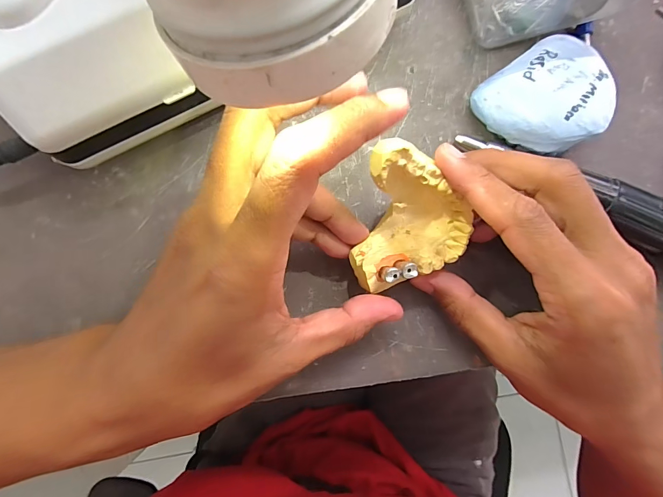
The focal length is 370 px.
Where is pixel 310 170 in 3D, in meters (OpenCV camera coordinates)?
(-0.006, -0.023, 0.110)

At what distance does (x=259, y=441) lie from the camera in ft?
1.32

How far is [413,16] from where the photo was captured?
0.21 m

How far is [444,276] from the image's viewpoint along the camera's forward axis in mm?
183

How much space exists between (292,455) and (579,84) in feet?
1.32

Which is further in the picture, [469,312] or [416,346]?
[416,346]

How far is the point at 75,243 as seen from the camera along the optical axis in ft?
0.63

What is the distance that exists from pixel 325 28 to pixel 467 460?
0.47m

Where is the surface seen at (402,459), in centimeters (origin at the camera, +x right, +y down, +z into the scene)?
(7.9, 23.5, 40.8)

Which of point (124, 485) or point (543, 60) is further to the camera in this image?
point (124, 485)

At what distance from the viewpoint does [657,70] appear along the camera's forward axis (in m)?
0.22

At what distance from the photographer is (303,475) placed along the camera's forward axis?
38.2cm

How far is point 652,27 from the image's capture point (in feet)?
0.73

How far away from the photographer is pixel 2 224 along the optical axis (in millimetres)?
190

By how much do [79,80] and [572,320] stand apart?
0.21 meters

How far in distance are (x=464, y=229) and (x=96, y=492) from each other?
0.42 metres

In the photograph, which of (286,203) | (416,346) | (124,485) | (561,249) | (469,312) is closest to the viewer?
(286,203)

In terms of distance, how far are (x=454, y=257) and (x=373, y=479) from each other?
11.87 inches

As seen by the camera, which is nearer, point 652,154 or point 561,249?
point 561,249

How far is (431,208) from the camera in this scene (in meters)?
0.18

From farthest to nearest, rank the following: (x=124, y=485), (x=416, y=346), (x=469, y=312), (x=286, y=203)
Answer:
(x=124, y=485) > (x=416, y=346) > (x=469, y=312) > (x=286, y=203)

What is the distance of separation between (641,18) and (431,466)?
44.2 centimetres

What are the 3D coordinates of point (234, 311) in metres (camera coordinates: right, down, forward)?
(-0.032, 0.021, 0.122)
